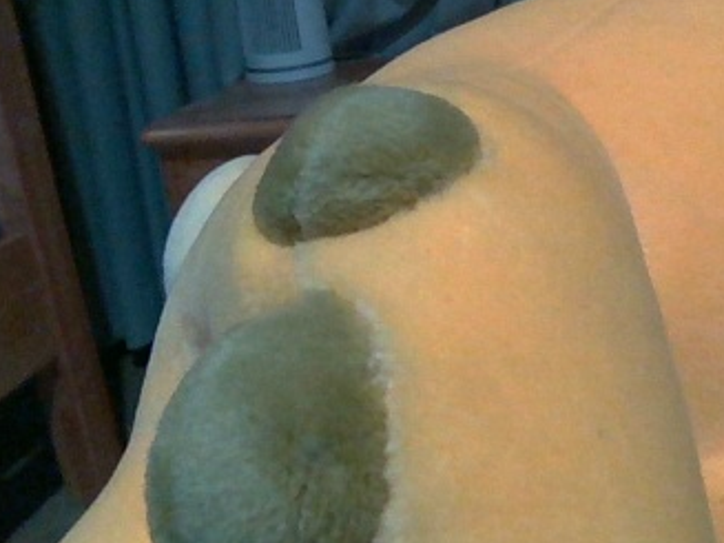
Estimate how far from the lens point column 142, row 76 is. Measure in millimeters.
Its depth is about 1204 mm.

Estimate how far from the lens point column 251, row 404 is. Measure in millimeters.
Its depth is about 64 mm.

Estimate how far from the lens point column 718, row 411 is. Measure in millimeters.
Its depth is about 107 mm.

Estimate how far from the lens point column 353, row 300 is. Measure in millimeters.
Its depth is about 70 mm.

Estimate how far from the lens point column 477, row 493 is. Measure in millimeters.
Its depth is about 64 mm.

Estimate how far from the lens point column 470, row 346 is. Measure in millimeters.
Its depth is about 67 mm.

